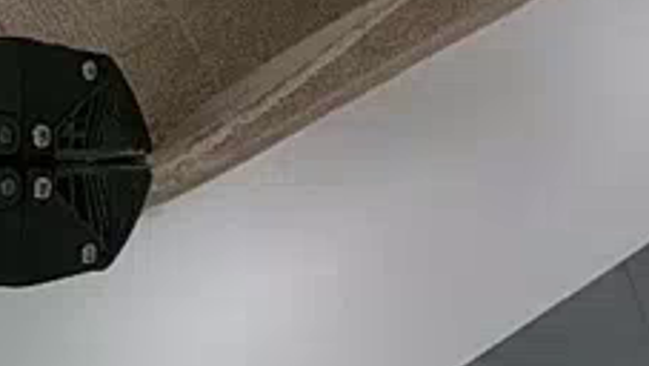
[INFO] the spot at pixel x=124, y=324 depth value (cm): 33.6
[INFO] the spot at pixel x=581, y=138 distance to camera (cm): 34.7
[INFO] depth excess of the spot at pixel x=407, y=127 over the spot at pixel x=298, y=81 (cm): 4.9
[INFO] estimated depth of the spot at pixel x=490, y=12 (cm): 30.0
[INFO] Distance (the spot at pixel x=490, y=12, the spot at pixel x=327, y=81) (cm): 8.9
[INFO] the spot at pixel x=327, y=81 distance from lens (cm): 29.3
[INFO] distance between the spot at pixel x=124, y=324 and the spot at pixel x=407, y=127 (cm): 18.2
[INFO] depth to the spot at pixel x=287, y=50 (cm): 28.3
